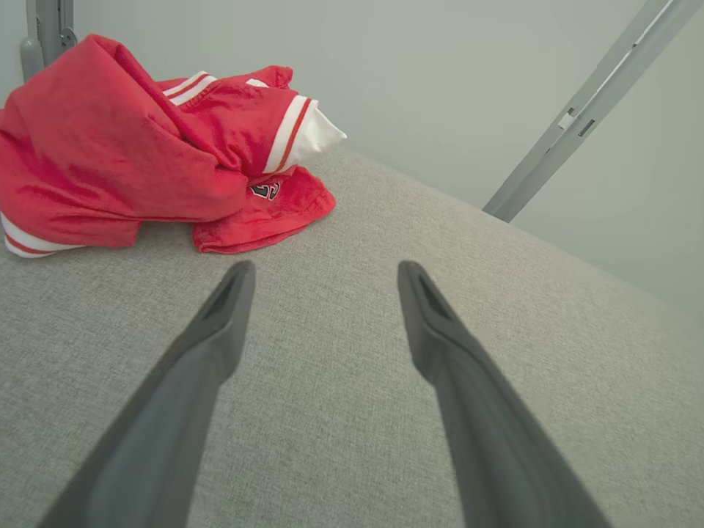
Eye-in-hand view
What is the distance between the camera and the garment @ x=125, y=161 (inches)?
Around 6.8 in
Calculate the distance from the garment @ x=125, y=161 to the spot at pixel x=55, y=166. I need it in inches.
Around 2.0 in
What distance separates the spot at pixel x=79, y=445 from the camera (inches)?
Around 5.9 in
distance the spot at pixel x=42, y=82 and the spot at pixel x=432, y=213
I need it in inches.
Around 14.3 in
